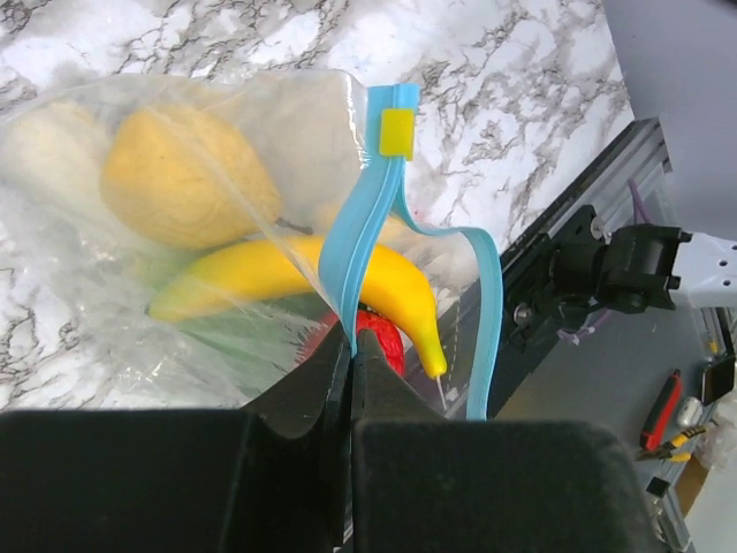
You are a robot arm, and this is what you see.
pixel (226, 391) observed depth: 34cm.
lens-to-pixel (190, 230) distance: 25cm.
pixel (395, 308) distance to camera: 25cm.
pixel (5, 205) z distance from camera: 27cm.
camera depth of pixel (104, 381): 31cm.
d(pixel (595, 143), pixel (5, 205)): 63cm.
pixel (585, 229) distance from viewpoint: 59cm.
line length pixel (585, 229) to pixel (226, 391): 49cm.
